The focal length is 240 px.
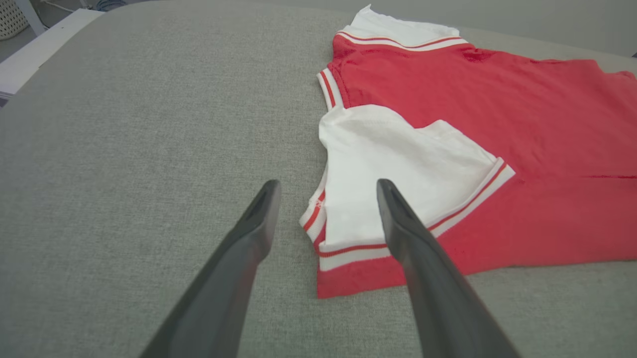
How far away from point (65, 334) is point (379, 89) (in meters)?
0.28

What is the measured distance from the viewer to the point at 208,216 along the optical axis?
0.547 feet

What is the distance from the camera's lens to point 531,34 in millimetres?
556

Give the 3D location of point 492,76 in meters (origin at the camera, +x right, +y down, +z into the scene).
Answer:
(0.196, -0.106, 0.267)

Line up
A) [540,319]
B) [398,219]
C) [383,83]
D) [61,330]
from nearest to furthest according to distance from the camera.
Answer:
[398,219]
[61,330]
[540,319]
[383,83]

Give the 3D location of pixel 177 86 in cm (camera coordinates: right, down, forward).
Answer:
(-13.1, -8.0, 22.6)

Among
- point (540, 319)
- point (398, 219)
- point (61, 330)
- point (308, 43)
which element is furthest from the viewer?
point (308, 43)

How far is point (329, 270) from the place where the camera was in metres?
0.14

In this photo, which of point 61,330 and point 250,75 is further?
point 250,75

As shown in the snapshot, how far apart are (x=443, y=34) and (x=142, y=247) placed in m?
0.38

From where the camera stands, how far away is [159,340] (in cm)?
5.1

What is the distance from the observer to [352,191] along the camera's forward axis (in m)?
0.17

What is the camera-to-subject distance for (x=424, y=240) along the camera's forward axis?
2.93 inches

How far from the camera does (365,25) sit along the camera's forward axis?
309 millimetres

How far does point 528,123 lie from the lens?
23.1 cm

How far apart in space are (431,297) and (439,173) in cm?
13.9

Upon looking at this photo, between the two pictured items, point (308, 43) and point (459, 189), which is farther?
point (308, 43)

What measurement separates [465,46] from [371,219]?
25.5 cm

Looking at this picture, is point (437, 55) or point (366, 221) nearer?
point (366, 221)

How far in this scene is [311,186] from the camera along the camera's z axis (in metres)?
0.18

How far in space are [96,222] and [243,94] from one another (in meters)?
0.15

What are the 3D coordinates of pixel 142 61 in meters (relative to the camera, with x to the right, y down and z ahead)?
(-0.180, -0.113, 0.244)

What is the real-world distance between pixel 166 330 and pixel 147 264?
125mm
